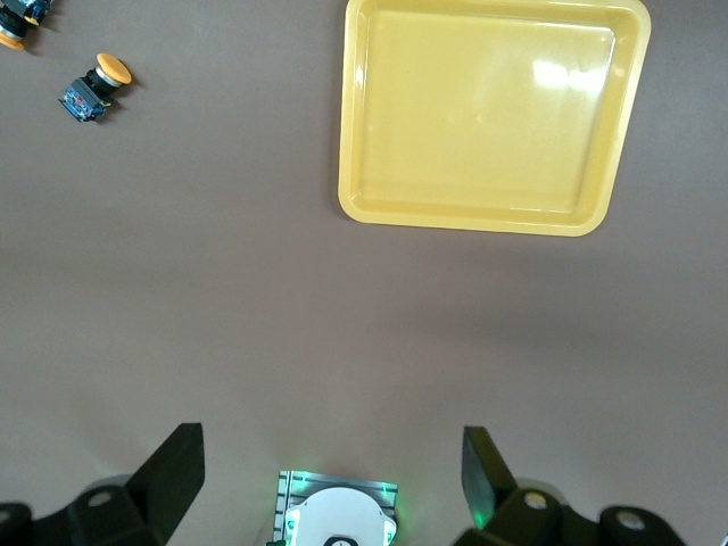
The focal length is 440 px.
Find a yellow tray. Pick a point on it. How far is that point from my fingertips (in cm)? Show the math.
Where the fingertips would meet: pixel (337, 435), depth ≈ 16.4 cm
Yellow tray: pixel (489, 114), depth ≈ 53.0 cm
Forward = object depth − fingertip depth = 53.0 − 16.4 = 36.6 cm
Right of the fingertips ≈ 15.9 cm
Down from the fingertips ≈ -25.4 cm
Straight-line distance = √(forward² + right² + down²) = √(36.6² + 15.9² + (-25.4)²) = 47.3 cm
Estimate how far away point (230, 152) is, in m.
0.552
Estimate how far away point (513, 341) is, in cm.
63.2
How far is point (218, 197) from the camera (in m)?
0.571
